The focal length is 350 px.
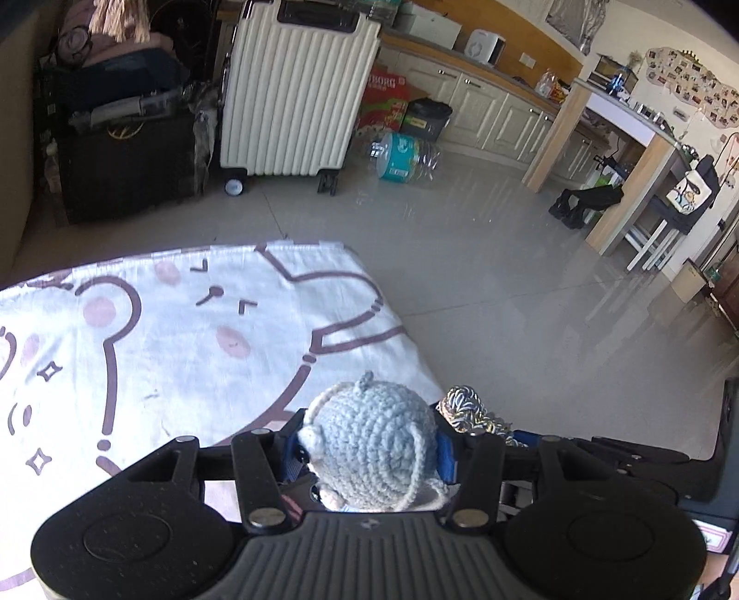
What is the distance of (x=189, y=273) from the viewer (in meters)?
0.38

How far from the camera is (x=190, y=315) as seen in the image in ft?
1.14

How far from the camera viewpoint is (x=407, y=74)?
3.705ft

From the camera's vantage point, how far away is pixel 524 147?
171.0 cm

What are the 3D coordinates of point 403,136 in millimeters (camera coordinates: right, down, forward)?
(116, -663, 996)

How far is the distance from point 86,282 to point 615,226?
1855 mm

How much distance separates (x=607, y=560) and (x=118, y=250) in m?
0.83

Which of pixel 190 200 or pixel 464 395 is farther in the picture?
pixel 190 200

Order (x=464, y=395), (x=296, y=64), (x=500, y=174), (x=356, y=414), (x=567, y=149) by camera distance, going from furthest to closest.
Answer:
(x=567, y=149)
(x=500, y=174)
(x=296, y=64)
(x=464, y=395)
(x=356, y=414)

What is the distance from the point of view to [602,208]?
1.28m

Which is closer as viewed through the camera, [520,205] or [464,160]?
[520,205]

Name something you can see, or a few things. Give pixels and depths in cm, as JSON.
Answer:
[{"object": "crocheted ball", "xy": [374, 447], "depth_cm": 11.1}, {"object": "printed cloth", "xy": [184, 350], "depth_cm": 31.8}]

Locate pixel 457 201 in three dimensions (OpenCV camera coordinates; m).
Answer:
(0.326, -0.497, 1.161)

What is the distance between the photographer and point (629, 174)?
1.25 metres

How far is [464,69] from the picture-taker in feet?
3.86

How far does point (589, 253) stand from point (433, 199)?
2.805 feet

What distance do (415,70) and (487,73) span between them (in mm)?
405

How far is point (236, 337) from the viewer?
1.140 feet
